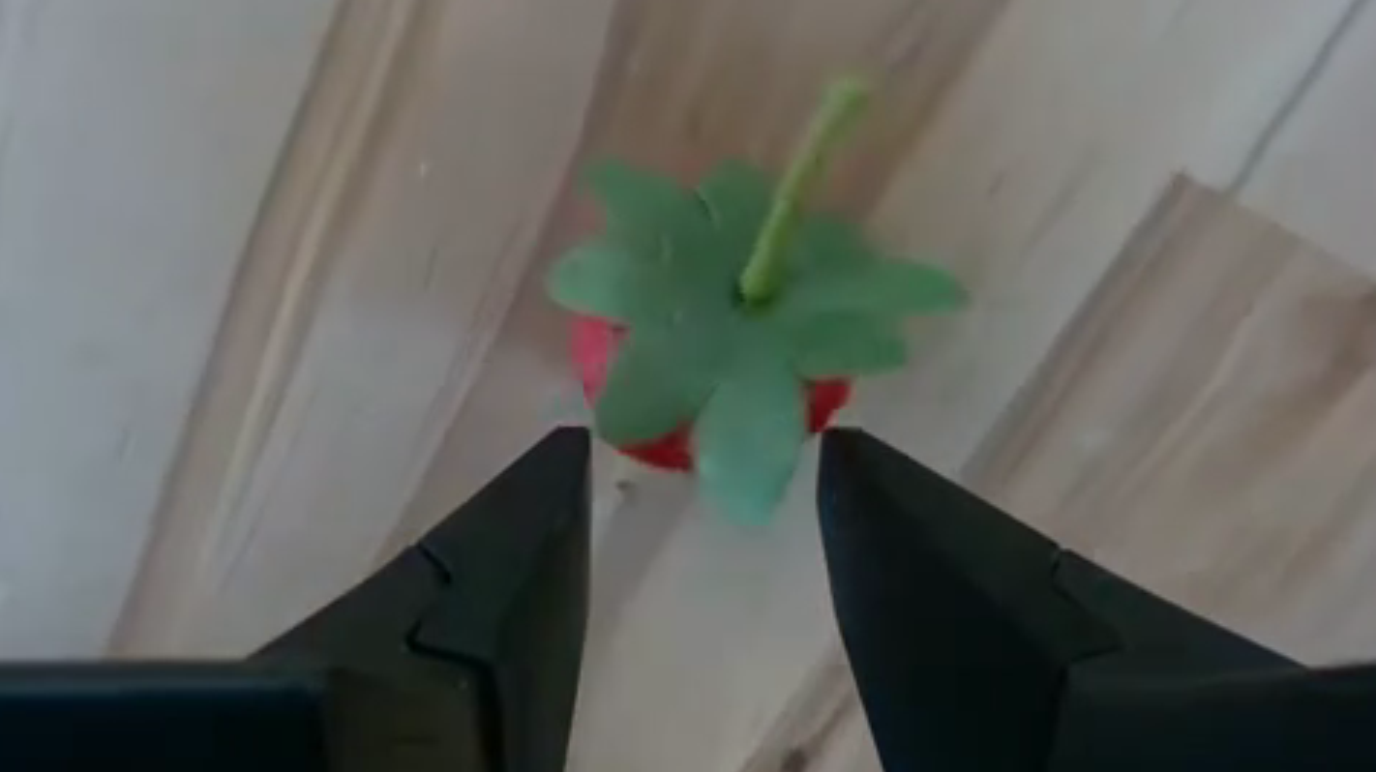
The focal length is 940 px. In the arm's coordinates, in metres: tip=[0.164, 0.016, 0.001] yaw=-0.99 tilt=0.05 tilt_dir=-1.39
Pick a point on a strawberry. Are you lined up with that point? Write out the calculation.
Strawberry: at (718, 349)
Spot straight below the gripper: (724, 478)
Gap right in the image ≈ 0.000 m
Gap up in the image ≈ 0.014 m
Image right, in the arm's axes = (cos(yaw), sin(yaw)) = (cos(-0.99), sin(-0.99)) = (0.549, -0.836)
Image up, in the arm's axes = (-sin(yaw), cos(yaw)) = (0.836, 0.549)
Move = gap right · image right + gap up · image up = 0.000 · (0.549, -0.836) + 0.014 · (0.836, 0.549) = (0.012, 0.008) m
New position = tip + move = (0.164, 0.016) + (0.012, 0.008) = (0.176, 0.024) m
Length of the move = √(0.012² + 0.008²) = 0.014 m
Lined up (within 0.02 m)? 0.014 < 0.02, so yes
